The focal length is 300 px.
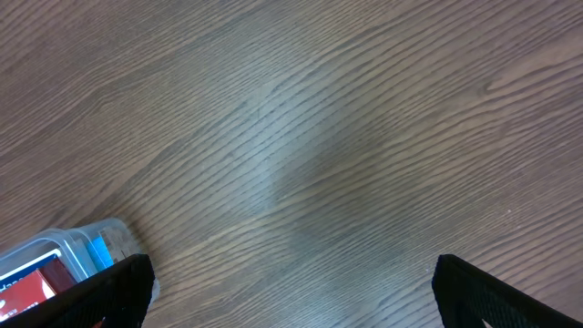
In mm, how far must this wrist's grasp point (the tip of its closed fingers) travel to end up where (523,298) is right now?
60

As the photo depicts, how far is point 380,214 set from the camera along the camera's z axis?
0.347 metres

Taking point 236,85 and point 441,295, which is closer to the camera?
point 441,295

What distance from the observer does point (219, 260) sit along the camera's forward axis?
360 millimetres

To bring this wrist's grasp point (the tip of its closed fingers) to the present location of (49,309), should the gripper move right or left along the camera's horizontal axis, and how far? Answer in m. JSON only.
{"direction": "left", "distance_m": 0.049}

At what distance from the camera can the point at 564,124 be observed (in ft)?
1.086

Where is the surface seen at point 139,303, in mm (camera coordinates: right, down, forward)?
(-45, 43, 88)

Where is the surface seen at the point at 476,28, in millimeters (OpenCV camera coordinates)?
(211, -150, 328)

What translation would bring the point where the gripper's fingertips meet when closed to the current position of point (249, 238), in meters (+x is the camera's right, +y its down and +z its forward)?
(-0.048, 0.056, 0.261)

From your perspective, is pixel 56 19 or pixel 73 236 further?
pixel 56 19

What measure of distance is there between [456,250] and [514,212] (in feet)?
0.257

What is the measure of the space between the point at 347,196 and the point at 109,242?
0.265 m

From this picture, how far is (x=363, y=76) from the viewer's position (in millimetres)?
338

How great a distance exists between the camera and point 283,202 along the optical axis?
1.153 feet

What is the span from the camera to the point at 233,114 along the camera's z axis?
347 mm

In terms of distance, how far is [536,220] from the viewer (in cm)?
33.9

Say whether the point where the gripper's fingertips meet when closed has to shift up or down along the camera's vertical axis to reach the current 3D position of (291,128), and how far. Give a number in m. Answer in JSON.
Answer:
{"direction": "up", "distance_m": 0.075}

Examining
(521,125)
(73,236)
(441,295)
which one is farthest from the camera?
(521,125)

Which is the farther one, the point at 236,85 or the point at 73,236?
the point at 236,85

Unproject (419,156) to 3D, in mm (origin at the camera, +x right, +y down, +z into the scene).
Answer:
(151, -8, 341)

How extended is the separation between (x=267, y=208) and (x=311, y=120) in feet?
0.380

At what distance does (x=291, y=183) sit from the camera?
1.146 feet

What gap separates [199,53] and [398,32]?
0.230m

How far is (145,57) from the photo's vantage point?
0.347 metres

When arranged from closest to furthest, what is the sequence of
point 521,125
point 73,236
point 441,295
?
point 441,295
point 73,236
point 521,125

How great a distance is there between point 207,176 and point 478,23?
1.167 ft

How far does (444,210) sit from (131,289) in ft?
1.133
